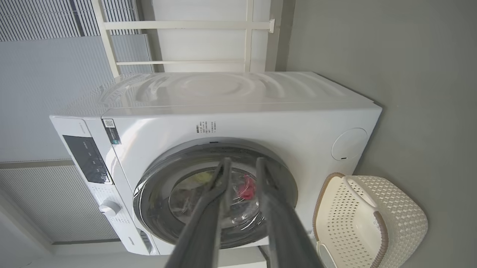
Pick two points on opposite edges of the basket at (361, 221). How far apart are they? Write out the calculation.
True size ≈ 28.6 cm
Endpoints: (313, 218), (427, 227)
Size in pixels = √((427 - 313)² + (227 - 218)²) = 114 px
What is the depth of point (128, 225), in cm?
55.3
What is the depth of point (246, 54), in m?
1.015
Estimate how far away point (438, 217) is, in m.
0.342
